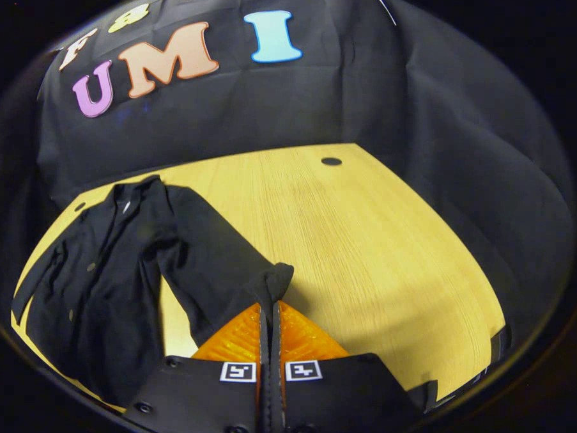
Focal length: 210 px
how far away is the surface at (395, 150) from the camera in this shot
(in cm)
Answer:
74.1 cm
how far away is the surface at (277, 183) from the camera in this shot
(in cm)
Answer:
44.1 cm
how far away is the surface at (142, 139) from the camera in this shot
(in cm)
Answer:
65.3 cm
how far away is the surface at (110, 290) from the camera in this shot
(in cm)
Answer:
22.1 cm
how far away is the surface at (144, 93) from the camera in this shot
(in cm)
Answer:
53.0 cm
